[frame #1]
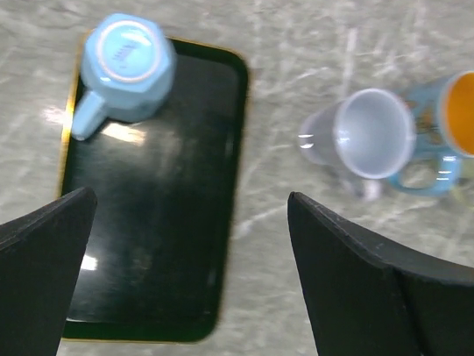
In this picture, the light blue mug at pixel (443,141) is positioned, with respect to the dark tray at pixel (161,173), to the right.
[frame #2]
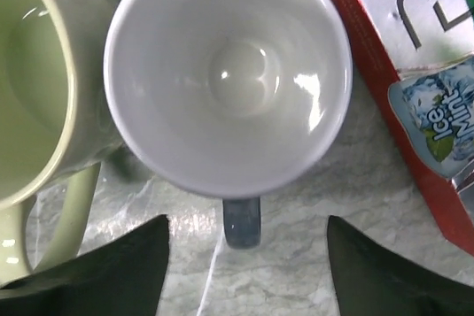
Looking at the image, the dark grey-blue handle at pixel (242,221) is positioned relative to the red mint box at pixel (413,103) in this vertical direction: down.
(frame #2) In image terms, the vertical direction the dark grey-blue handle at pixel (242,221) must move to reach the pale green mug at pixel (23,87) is up.
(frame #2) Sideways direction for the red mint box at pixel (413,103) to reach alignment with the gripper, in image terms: left.
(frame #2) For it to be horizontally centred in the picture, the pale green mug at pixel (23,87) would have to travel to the right.
